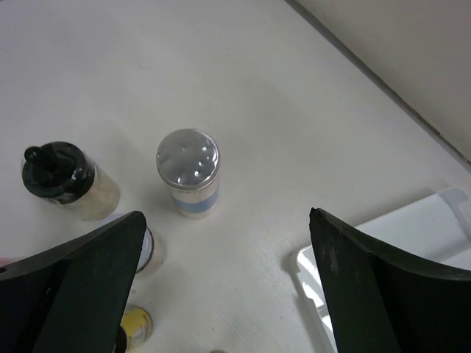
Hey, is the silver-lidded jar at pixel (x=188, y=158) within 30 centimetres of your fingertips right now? yes
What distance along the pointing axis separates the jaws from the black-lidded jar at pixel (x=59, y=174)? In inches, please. approximately 4.1 inches
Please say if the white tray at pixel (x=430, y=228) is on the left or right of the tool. right
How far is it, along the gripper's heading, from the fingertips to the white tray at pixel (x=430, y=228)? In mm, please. approximately 125 millimetres
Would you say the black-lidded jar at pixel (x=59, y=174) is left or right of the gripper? left
